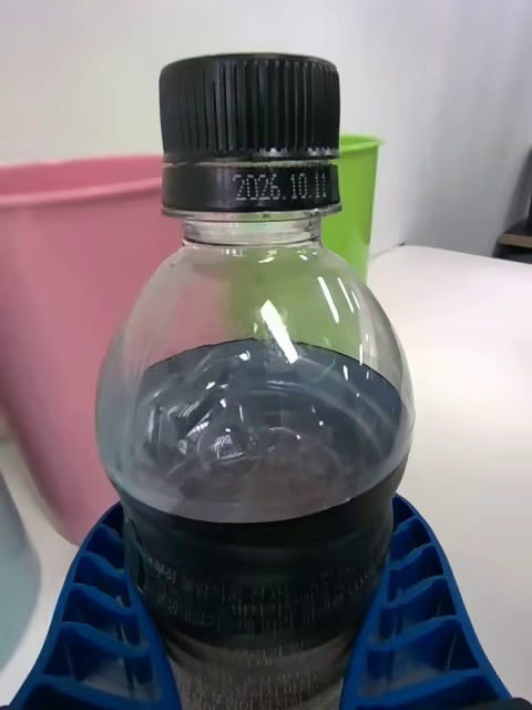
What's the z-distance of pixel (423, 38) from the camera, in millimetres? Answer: 654 millimetres.
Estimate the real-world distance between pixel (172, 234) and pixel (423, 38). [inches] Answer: 27.2 inches.
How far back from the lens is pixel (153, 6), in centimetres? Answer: 36.9 centimetres.
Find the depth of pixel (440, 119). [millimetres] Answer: 769 millimetres.
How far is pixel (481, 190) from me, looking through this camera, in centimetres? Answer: 100.9 centimetres.
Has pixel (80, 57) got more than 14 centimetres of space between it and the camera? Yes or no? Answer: Yes.
